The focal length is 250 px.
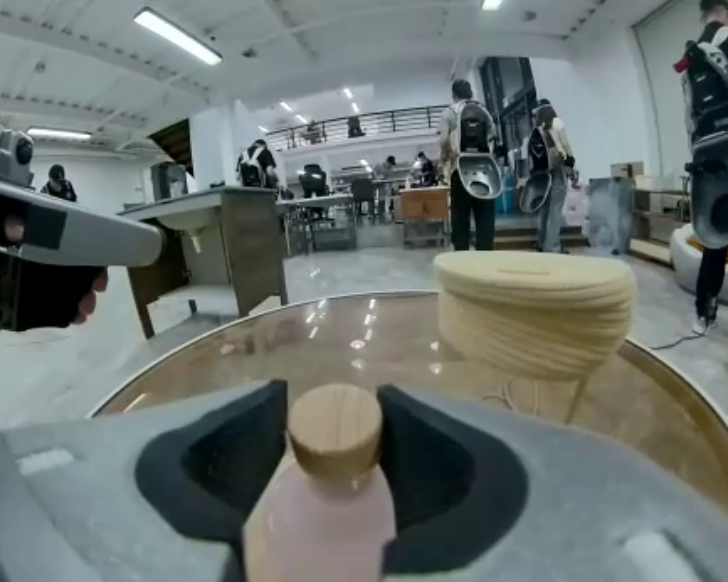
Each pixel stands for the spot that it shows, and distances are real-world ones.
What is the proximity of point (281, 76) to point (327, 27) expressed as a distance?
1.146m

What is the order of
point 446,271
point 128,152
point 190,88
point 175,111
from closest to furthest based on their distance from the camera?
point 446,271 → point 190,88 → point 175,111 → point 128,152

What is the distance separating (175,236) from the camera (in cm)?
145.1

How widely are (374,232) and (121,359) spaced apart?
347.7 centimetres

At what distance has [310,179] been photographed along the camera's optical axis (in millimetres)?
4196

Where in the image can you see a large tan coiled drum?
(530, 310)

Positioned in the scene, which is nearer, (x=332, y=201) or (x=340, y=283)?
(x=340, y=283)

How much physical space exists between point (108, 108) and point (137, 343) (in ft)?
15.505

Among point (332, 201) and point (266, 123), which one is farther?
point (266, 123)

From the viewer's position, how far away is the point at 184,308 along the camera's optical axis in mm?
1741

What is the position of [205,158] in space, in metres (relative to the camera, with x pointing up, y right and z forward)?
(2.510, -3.001, 3.852)

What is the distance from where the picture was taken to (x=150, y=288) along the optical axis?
1.261 meters

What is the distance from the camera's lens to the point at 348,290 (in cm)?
211.1

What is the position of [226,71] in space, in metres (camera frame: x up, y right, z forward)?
(3.370, -2.040, 2.662)

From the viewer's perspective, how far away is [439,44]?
2626 mm

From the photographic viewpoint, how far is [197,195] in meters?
0.909

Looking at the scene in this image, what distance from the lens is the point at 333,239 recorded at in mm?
3839

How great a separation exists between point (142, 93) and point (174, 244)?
375.8cm

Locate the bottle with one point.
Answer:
[318,518]
